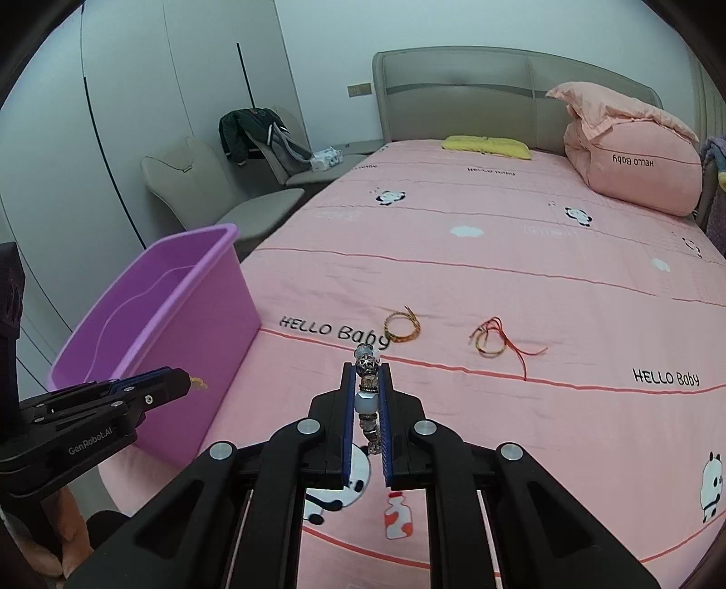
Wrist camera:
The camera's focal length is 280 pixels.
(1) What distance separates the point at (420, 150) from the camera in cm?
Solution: 124.7 centimeters
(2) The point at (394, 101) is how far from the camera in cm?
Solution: 133.0 centimeters
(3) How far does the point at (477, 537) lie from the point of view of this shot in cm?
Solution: 3.8 centimeters
